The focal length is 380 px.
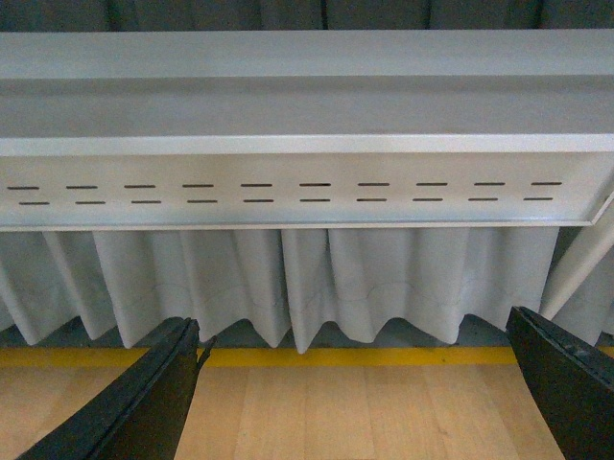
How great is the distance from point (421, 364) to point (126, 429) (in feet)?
2.630

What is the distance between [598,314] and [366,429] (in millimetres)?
472

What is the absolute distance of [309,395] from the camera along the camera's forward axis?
2.430ft

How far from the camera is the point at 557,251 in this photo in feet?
2.314

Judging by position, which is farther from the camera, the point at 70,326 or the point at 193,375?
the point at 70,326

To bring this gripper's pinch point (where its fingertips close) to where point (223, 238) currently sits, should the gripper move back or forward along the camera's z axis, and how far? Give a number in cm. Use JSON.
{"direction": "forward", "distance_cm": 63.6}

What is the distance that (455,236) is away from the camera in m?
0.659

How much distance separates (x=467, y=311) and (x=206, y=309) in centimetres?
50.6

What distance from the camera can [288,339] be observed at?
2.758ft

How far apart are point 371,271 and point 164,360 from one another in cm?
70.3

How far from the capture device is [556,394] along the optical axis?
8.2 cm

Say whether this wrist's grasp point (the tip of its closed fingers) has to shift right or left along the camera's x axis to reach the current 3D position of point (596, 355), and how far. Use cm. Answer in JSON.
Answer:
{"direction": "right", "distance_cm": 5.1}

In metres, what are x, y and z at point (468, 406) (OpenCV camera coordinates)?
(0.299, 0.320, 0.704)

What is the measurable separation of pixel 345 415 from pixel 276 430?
5.13 inches

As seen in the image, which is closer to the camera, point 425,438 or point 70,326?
point 425,438

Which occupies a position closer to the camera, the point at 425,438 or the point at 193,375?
the point at 193,375

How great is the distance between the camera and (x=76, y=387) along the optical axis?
2.494 ft

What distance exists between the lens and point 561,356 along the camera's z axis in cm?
7.9

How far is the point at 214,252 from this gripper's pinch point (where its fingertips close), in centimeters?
66.0

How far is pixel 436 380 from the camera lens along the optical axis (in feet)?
2.455

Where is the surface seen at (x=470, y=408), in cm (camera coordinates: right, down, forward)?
(30.2, 32.3, 70.2)

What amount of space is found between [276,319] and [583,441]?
0.703 metres

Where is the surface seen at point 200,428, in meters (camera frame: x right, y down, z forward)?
(-0.194, 0.352, 0.685)

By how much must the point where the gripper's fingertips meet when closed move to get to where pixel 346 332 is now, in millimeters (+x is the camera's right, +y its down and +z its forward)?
(73, 178, 683)

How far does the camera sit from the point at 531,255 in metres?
0.661

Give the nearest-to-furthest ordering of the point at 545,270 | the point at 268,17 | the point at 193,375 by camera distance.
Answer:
the point at 193,375
the point at 268,17
the point at 545,270

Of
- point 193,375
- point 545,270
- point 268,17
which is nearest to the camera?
point 193,375
